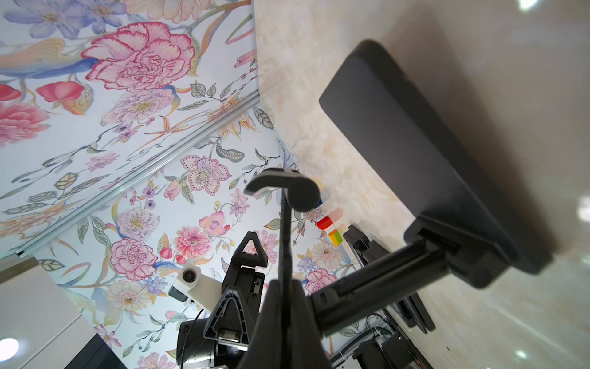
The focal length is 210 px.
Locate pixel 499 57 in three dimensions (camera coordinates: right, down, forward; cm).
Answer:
(6.4, -3.3, 6.2)

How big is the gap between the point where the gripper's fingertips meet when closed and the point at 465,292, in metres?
0.146

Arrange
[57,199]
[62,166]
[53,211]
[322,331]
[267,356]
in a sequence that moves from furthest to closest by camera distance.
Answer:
[53,211] > [57,199] > [62,166] > [322,331] > [267,356]

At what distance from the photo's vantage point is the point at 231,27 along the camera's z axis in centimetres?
32.6

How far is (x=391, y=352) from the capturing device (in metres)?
0.532

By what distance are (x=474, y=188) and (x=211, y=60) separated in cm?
42.4

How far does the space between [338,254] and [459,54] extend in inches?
34.12

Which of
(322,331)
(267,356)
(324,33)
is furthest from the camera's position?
(324,33)

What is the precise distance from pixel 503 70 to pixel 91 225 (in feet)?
3.376

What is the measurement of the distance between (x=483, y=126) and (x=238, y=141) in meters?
0.744

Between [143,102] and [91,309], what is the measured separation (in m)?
0.828

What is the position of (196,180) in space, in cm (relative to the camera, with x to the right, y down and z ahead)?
(-33.8, 1.3, 76.2)

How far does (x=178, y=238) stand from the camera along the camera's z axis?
2.527ft

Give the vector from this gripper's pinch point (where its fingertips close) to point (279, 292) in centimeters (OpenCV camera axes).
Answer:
(-0.4, -0.7, -1.2)

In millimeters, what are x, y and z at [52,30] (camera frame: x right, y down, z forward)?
(-212, -123, 184)

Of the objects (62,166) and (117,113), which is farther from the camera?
(62,166)

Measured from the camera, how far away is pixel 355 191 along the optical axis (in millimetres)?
256

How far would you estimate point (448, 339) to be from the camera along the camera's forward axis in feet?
0.792

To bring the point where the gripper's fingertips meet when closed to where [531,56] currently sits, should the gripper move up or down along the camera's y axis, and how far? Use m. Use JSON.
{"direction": "up", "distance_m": 0.081}

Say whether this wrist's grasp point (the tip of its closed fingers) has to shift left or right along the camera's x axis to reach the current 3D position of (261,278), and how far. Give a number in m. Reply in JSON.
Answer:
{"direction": "left", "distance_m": 0.049}

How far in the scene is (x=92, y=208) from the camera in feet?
2.343

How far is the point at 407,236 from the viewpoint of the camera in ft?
0.364

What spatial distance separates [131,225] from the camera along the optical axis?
0.745 metres

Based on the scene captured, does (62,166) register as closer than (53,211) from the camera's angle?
Yes

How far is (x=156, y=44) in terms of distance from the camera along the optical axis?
0.269 metres

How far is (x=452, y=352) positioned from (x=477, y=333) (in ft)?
0.409

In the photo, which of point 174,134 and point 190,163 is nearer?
point 174,134
